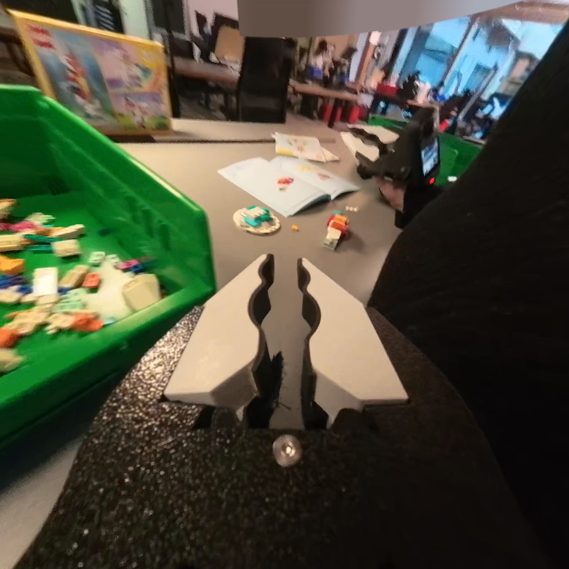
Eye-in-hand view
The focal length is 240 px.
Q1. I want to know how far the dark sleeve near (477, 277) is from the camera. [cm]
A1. 11.4

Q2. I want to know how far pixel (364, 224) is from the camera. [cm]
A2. 40.7

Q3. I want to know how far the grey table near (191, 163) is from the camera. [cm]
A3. 44.1

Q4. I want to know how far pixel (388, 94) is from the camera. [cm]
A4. 390.5

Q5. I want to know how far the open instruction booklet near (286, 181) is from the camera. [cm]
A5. 42.8

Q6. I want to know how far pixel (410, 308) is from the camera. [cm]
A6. 14.3

